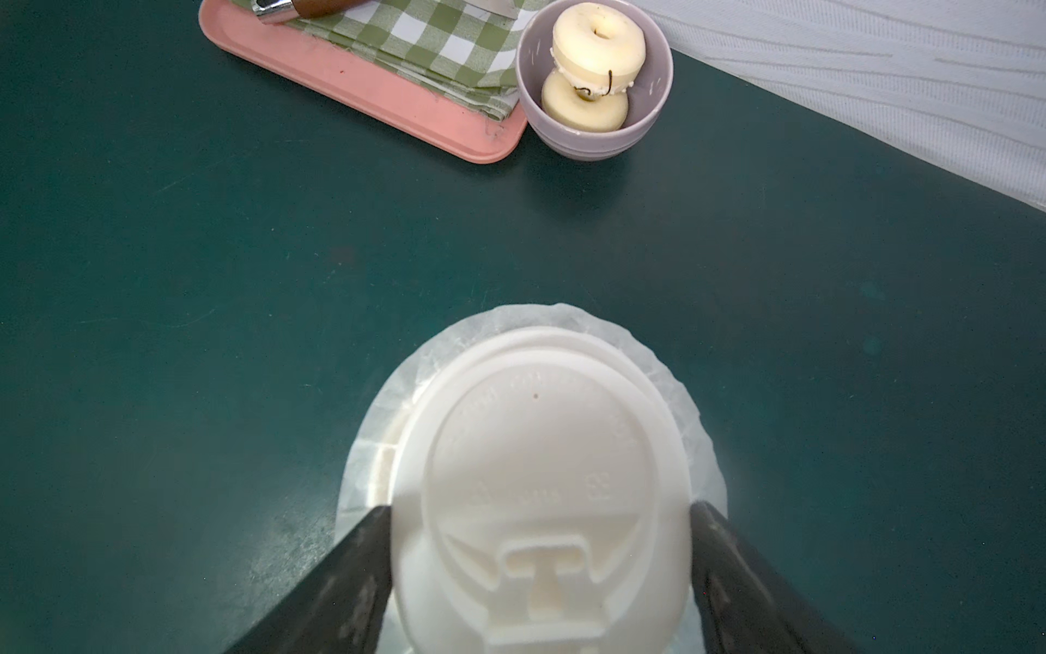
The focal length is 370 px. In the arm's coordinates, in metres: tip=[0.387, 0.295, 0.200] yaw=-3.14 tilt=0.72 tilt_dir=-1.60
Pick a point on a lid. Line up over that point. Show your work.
Lid: at (537, 453)
Spot straight below the gripper: (528, 531)
Error right in the image ≈ 0.002 m
Error up in the image ≈ 0.018 m
Image right, in the arm's axes = (cos(yaw), sin(yaw)) = (cos(-3.14), sin(-3.14)) = (-1.000, -0.002)
Image up, in the arm's axes = (-sin(yaw), cos(yaw)) = (0.002, -1.000)
Move = error right × image right + error up × image up = 0.002 × (-1.000, -0.002) + 0.018 × (0.002, -1.000) = (-0.002, -0.018) m
Target = tip + move = (0.387, 0.295) + (-0.002, -0.018) = (0.385, 0.277) m
Distance to move = √((-0.002)² + (-0.018)²) = 0.018 m
Lined up before the move (within 0.02 m)? 0.018 < 0.02, so yes
